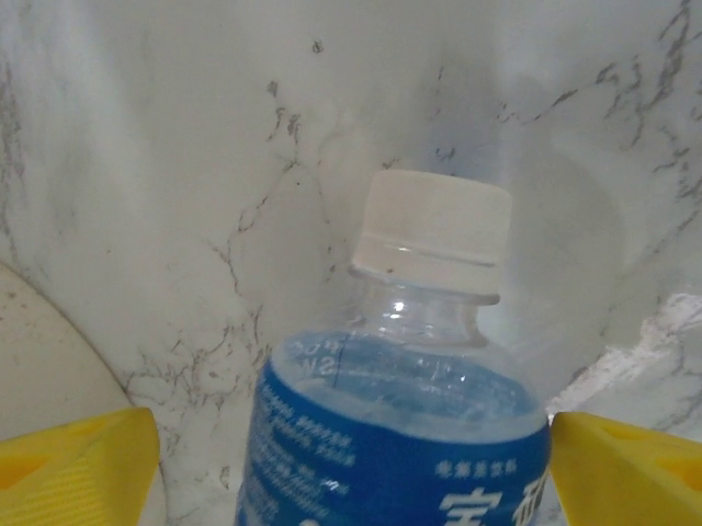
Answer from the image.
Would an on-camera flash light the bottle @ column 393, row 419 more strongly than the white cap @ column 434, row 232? yes
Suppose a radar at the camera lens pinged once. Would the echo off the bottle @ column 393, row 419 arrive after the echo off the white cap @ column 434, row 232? no
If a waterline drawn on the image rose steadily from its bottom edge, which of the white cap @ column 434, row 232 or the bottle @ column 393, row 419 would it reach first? the bottle
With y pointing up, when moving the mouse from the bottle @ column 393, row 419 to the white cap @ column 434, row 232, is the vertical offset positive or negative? positive
